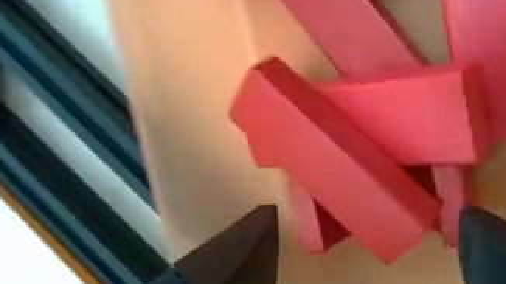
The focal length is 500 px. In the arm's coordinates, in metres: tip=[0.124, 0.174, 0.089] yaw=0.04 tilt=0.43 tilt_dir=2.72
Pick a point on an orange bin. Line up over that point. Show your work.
Orange bin: at (137, 92)
Spot straight below the gripper: (427, 174)
Error right in the image: about -0.079 m
Error up in the image: about 0.027 m
Image right, in the arm's axes = (cos(yaw), sin(yaw)) = (cos(0.04), sin(0.04)) = (0.999, 0.040)
Image up, in the arm's axes = (-sin(yaw), cos(yaw)) = (-0.040, 0.999)
Move = error right * image right + error up * image up = -0.079 * (0.999, 0.040) + 0.027 * (-0.040, 0.999) = (-0.080, 0.024) m
Target = tip + move = (0.124, 0.174) + (-0.080, 0.024) = (0.044, 0.198) m
Length of the move = sqrt((-0.080)^2 + 0.024^2) = 0.084 m
Lined up to begin with (within 0.02 m)? 0.084 >= 0.02, so no
